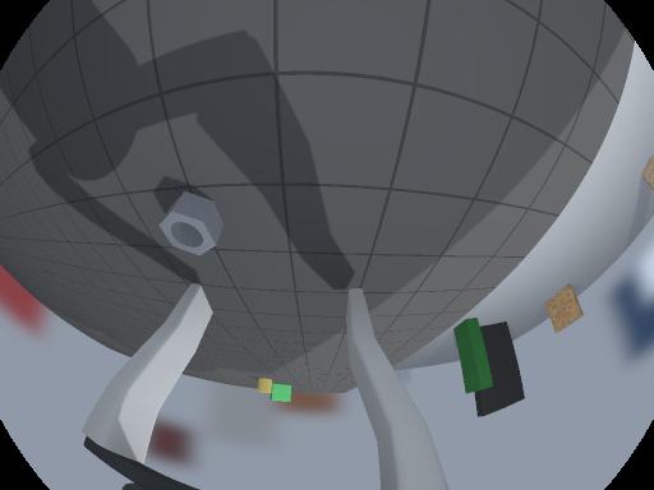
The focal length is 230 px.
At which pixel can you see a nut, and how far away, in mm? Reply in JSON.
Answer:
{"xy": [197, 216], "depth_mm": 63}

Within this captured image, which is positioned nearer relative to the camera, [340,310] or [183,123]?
[183,123]

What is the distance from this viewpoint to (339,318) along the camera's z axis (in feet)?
0.47

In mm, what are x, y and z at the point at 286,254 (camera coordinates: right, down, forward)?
(-16, 4, 92)

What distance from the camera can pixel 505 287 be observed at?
62.18 inches

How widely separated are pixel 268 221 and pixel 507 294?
2.42 meters

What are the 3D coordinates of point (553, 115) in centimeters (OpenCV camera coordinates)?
(7.2, -4.1, 3.9)

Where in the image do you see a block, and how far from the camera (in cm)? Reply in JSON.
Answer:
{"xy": [281, 392], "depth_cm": 49.4}

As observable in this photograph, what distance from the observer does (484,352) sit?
1804 mm

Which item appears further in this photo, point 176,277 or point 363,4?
point 176,277

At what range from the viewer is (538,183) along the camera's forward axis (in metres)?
0.06

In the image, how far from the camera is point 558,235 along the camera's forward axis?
1054 millimetres

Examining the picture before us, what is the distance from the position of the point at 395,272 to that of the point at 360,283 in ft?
0.06

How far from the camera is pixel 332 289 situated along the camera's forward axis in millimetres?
113

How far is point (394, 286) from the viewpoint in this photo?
4.39 inches

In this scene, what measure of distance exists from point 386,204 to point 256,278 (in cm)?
7.0

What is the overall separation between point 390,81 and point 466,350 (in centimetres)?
266.7

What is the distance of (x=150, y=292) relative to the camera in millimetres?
127

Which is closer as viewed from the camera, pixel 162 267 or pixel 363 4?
pixel 363 4
